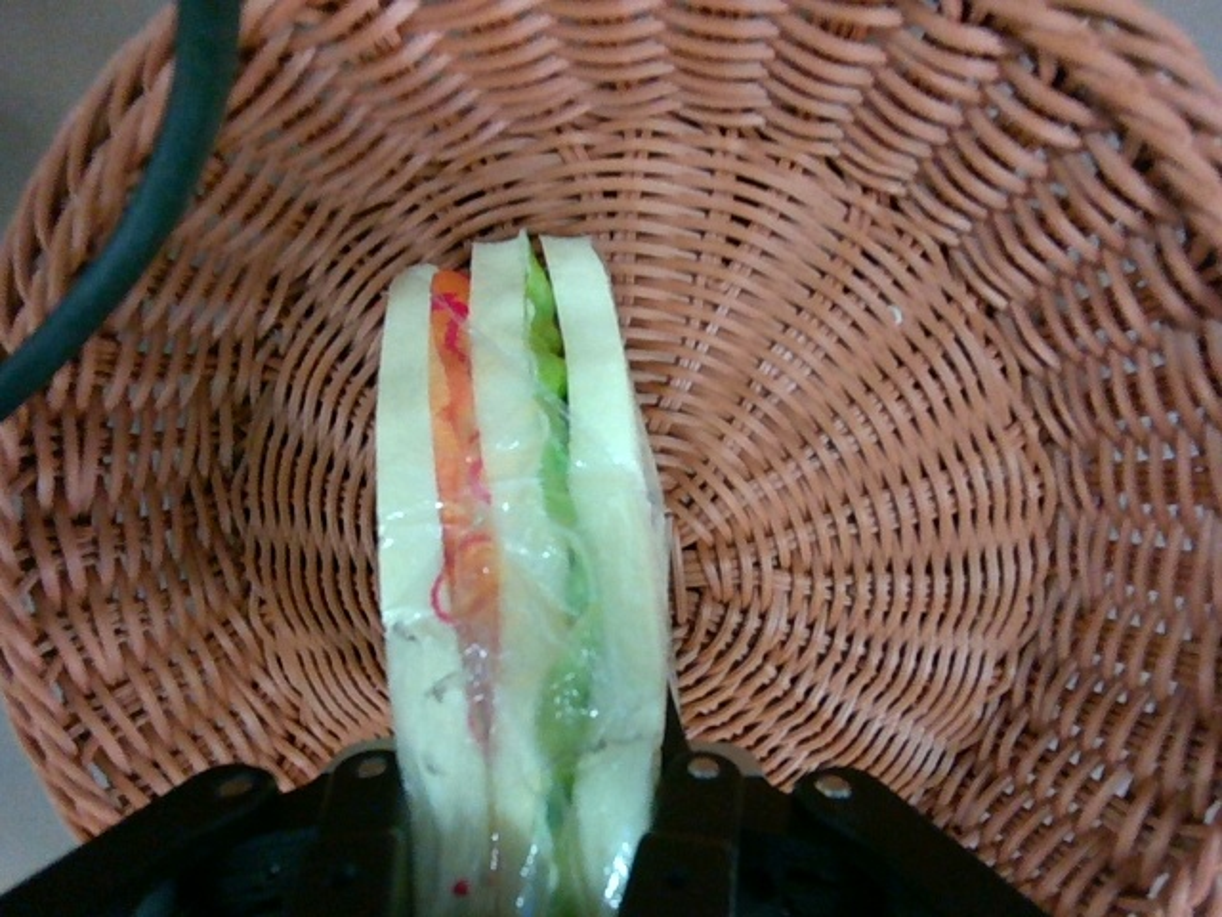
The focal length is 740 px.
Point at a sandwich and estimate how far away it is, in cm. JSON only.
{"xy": [516, 574], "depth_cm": 11.9}
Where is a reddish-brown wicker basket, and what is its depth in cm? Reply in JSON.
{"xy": [917, 480], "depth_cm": 18.2}
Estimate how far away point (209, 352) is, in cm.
18.5
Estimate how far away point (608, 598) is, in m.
0.121
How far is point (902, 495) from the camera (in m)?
0.183
